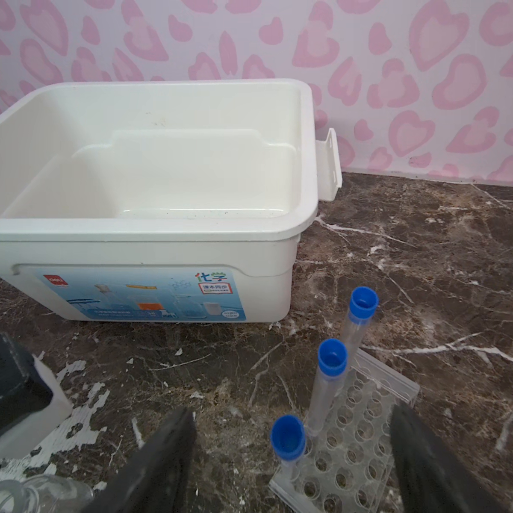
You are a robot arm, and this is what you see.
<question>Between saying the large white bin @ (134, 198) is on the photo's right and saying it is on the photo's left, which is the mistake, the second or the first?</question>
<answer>the first</answer>
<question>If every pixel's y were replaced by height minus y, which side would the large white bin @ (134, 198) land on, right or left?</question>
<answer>left</answer>
